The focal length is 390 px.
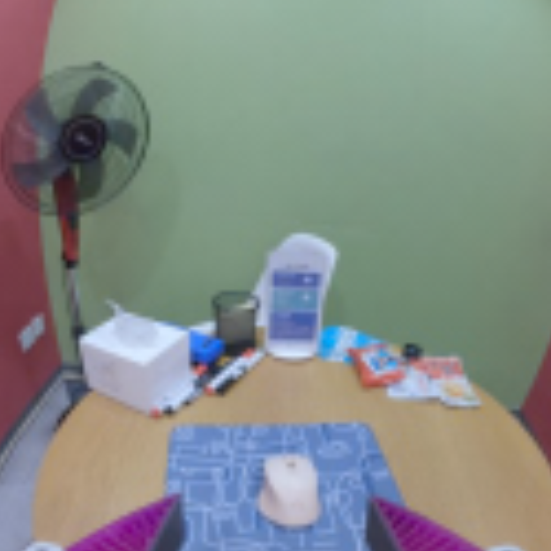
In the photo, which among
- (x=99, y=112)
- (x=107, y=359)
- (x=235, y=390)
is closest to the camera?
(x=107, y=359)

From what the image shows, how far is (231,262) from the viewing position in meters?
1.511

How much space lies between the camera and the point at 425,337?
1.577m

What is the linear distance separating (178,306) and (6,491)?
1.051m

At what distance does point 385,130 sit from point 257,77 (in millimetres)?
492

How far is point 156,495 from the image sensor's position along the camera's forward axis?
39.4 cm

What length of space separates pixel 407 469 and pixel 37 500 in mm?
507

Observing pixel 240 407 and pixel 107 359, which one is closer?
pixel 107 359

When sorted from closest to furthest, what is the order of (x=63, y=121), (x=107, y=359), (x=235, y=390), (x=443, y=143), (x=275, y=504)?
(x=275, y=504) < (x=107, y=359) < (x=235, y=390) < (x=63, y=121) < (x=443, y=143)

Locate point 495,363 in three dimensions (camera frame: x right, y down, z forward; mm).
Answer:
(1058, 370, 1598)

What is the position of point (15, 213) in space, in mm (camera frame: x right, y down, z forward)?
(-1034, -312, 1288)

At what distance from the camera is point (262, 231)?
1.467 meters

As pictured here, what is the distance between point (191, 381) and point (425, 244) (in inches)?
45.32

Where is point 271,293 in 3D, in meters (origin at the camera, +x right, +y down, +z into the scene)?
(-0.008, 0.031, 0.696)

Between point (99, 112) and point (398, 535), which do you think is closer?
point (398, 535)

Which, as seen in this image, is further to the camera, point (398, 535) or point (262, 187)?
point (262, 187)

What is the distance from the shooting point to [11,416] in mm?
1269

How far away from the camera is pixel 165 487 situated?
1.331ft

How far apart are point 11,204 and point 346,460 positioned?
4.906 ft

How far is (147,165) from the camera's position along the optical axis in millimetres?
1387

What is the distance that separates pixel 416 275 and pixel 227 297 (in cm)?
99.3

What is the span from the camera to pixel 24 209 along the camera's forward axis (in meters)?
1.348

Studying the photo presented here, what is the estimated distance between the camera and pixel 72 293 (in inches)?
45.72
